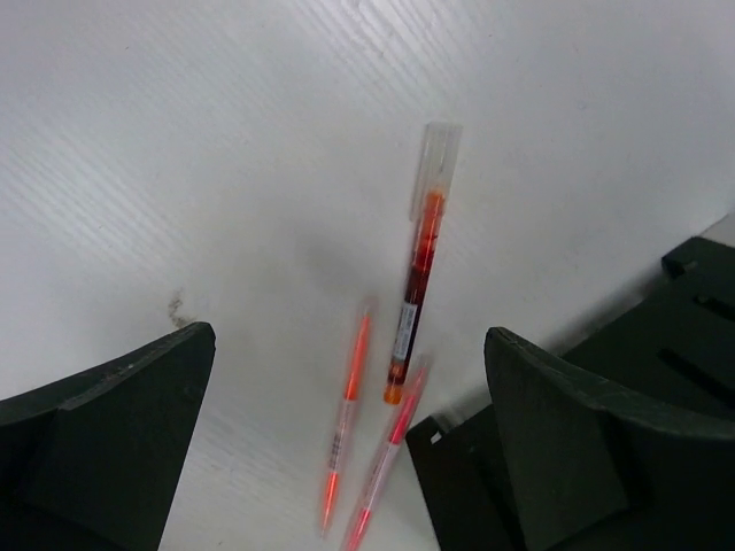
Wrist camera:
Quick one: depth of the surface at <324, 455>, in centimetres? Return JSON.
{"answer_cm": 25.1}
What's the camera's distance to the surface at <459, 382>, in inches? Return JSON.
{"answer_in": 9.7}
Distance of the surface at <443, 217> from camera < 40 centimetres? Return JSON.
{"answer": true}
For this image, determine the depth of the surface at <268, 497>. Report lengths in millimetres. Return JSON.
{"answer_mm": 257}
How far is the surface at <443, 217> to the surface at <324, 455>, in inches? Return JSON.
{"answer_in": 5.8}
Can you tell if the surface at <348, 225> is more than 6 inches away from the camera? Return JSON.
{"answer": true}
